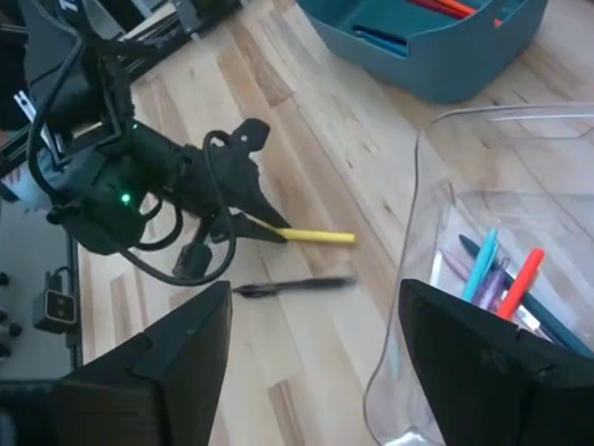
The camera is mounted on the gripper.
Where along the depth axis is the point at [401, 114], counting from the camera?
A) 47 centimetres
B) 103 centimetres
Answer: A
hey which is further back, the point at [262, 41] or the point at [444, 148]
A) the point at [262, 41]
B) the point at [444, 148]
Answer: A
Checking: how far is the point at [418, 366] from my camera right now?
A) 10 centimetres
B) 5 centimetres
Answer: A
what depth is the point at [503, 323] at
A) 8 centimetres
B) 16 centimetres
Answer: A
